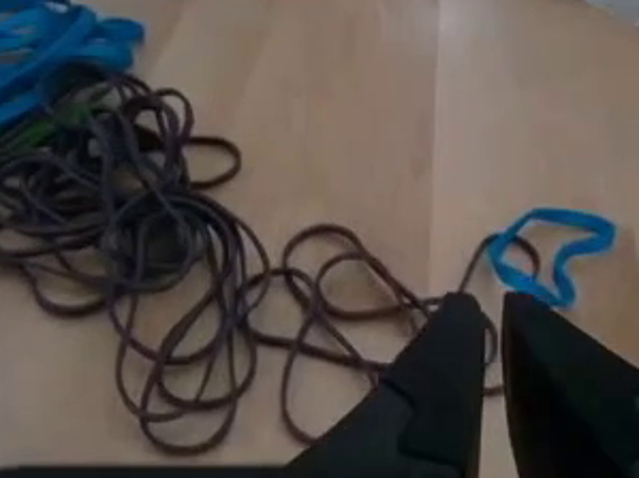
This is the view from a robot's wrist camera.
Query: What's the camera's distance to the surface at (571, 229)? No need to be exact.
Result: 271 mm.
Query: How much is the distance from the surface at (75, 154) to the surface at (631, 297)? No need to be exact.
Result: 213 mm.
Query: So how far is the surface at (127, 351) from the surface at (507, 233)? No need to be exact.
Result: 141 mm.
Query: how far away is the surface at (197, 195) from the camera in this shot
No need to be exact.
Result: 252 mm.
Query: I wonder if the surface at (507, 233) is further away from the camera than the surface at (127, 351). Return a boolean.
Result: True
